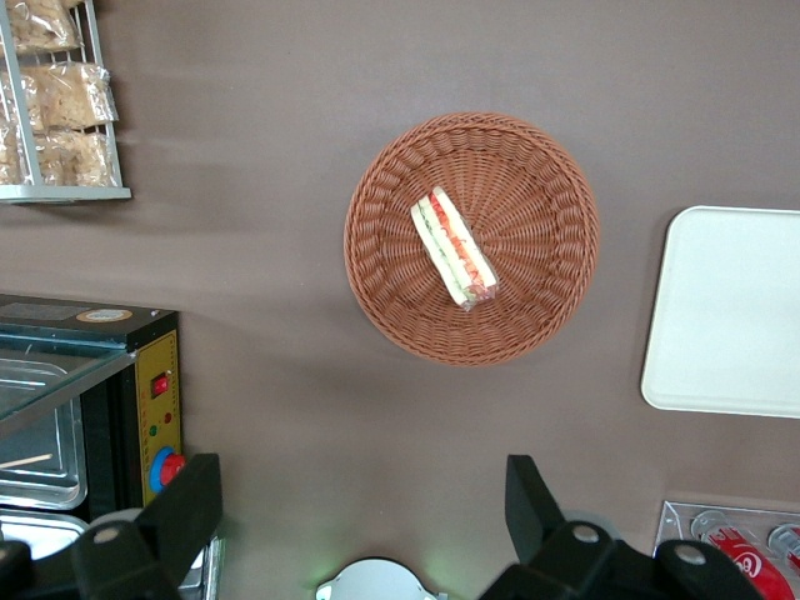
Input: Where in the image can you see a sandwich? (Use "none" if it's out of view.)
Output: 453,248
